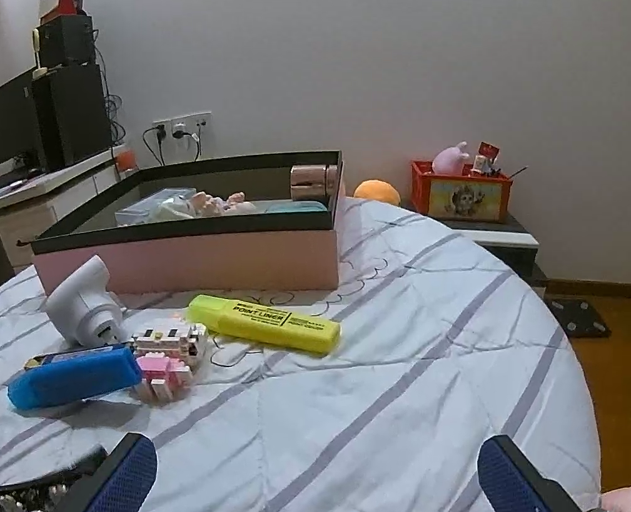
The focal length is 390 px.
- Out of the spot at pixel (389, 14) and the spot at pixel (32, 502), which is closer in?
A: the spot at pixel (32, 502)
B: the spot at pixel (389, 14)
- A
- From the camera's point of view, which is nearer: the spot at pixel (283, 399) or the spot at pixel (475, 200)?
A: the spot at pixel (283, 399)
B: the spot at pixel (475, 200)
- A
- Farther one, the spot at pixel (149, 336) or the spot at pixel (314, 135)?
A: the spot at pixel (149, 336)
B: the spot at pixel (314, 135)
- B
- If you measured straight from the spot at pixel (149, 336) to the spot at pixel (475, 200) with a ruler, what would you get?
A: 1991 millimetres
B: 725 millimetres
C: 1202 millimetres
- C
- Is the spot at pixel (0, 446) more than 60 millimetres from where the picture was taken?
A: No
B: Yes
- B
- Find the real distance, not the image one, between the spot at pixel (0, 446) and the spot at pixel (314, 135).
A: 753 millimetres
B: 2410 millimetres
C: 1347 millimetres
D: 421 millimetres
- C
